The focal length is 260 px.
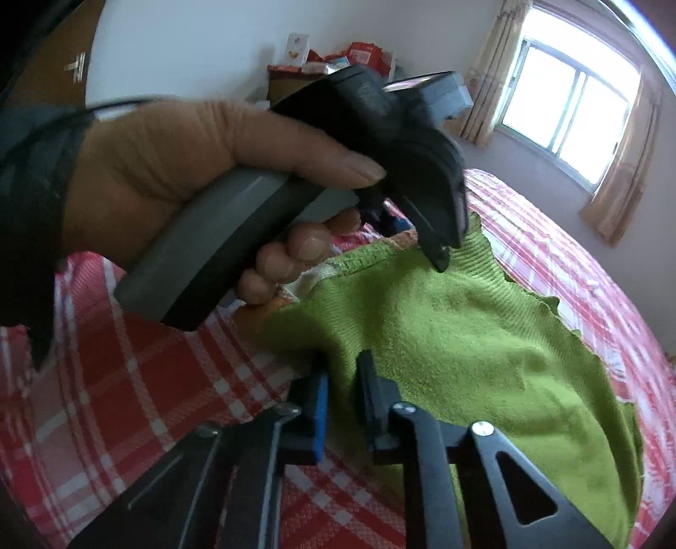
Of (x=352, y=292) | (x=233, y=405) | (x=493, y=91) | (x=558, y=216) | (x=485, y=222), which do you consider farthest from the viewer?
(x=558, y=216)

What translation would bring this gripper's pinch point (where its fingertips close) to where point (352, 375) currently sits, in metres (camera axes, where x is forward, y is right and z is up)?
(-0.019, 0.004, -0.001)

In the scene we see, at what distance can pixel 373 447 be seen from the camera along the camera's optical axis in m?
0.07

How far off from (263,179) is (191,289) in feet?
0.16

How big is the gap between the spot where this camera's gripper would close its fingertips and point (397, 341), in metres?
0.03

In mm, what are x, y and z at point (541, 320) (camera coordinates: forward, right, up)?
(206, 205, -31)

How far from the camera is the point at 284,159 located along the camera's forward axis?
0.08 meters

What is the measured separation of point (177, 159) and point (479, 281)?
0.756ft

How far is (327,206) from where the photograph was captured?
0.391ft

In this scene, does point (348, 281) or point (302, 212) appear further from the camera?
point (348, 281)

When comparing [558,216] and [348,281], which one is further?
[558,216]

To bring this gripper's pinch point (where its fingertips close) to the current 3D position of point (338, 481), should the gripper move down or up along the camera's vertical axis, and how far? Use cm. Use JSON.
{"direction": "down", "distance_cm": 4.7}

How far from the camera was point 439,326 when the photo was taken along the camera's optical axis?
0.524ft

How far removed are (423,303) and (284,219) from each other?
0.11 metres

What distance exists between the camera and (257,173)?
0.09m

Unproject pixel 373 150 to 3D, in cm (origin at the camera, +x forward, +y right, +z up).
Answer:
(9.2, 1.3, 5.6)

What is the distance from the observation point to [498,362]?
15.0 centimetres

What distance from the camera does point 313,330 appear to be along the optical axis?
0.12 metres

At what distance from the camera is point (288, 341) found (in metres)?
0.12

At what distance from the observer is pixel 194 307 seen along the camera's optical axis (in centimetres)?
9.4

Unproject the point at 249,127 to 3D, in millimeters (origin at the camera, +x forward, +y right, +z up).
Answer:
(73, -32, 56)

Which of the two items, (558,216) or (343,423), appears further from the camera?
(558,216)

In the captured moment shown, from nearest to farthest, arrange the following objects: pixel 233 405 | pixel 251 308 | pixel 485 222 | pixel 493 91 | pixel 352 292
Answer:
1. pixel 233 405
2. pixel 251 308
3. pixel 352 292
4. pixel 485 222
5. pixel 493 91

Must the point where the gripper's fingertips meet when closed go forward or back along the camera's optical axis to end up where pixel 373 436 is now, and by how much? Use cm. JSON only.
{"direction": "back", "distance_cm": 5.6}

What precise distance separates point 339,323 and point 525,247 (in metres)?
0.44

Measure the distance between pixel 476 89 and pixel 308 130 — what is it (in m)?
2.10

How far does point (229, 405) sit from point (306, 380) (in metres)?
0.04
